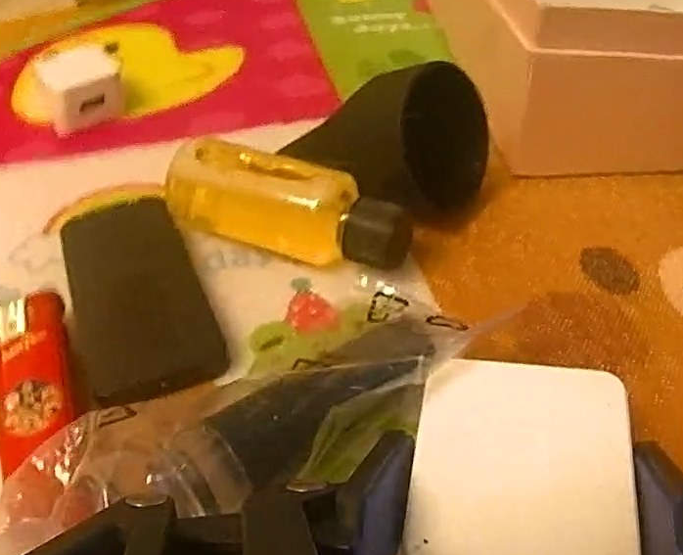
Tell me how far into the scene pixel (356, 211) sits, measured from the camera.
roughly 21.1 cm

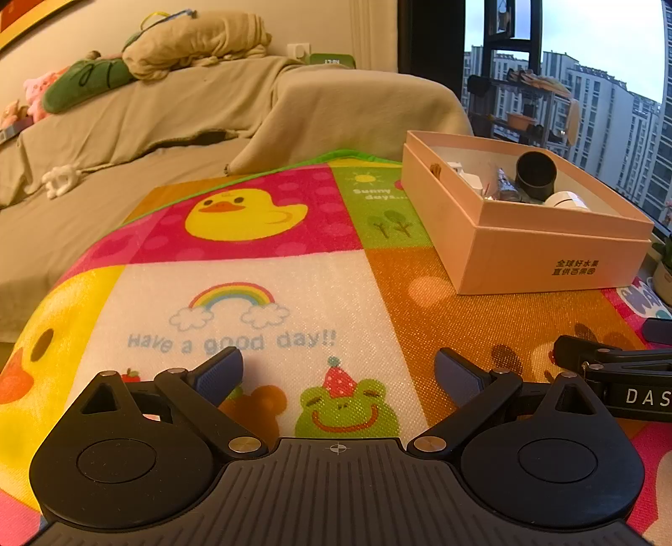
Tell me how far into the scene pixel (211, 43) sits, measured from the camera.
roughly 71.5 cm

